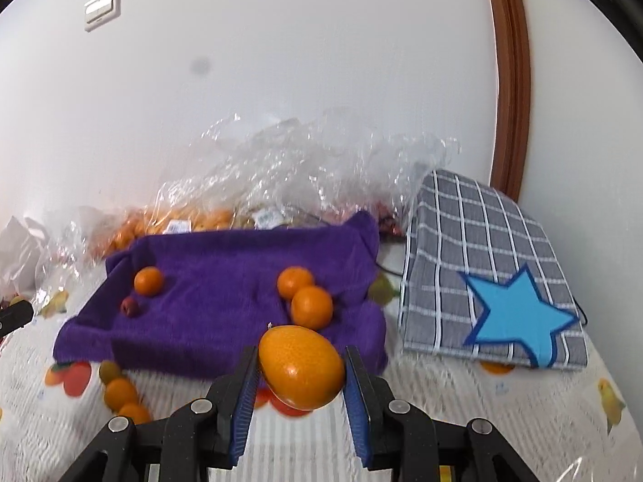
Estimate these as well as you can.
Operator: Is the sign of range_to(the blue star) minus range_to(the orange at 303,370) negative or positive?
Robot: positive
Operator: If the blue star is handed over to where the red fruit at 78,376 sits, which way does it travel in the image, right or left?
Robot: left
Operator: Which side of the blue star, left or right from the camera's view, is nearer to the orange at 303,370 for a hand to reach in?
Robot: left
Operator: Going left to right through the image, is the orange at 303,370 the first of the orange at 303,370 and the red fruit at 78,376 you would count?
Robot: no
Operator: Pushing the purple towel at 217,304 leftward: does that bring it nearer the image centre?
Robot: no
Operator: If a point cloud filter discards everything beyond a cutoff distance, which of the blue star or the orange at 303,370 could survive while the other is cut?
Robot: the orange
